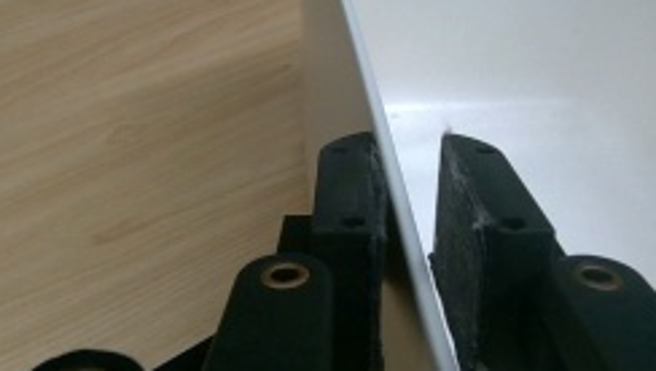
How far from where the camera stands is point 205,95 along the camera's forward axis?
1.061 ft

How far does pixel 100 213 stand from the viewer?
26.5 cm

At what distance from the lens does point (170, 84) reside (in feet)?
1.076

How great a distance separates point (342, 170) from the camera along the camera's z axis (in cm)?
9.3

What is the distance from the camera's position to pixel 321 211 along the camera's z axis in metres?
0.082

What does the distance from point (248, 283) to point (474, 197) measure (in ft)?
0.111

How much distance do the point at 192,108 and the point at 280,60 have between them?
0.211 ft

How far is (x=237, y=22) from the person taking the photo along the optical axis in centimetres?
37.2

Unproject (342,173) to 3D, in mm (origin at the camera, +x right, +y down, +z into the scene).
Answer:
(2, -2, 93)

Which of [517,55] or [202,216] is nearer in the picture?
[202,216]

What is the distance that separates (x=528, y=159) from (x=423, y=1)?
0.308 feet

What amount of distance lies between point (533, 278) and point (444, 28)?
23.3cm

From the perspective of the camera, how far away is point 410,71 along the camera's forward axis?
299 millimetres

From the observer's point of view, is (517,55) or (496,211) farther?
(517,55)

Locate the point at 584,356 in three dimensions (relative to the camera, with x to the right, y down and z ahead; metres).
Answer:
(0.027, 0.018, 0.061)

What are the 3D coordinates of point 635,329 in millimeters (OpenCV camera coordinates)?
(33, 15, 61)

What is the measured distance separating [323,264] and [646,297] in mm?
38

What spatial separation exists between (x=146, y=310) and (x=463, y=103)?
0.613 ft

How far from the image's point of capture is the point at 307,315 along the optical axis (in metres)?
0.065

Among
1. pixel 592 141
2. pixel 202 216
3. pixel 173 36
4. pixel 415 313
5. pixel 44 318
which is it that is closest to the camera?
pixel 415 313

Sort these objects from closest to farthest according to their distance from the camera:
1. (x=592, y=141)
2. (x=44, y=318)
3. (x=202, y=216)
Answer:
(x=44, y=318) < (x=202, y=216) < (x=592, y=141)

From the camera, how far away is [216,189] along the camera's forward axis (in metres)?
0.277

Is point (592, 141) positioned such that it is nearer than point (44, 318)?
No
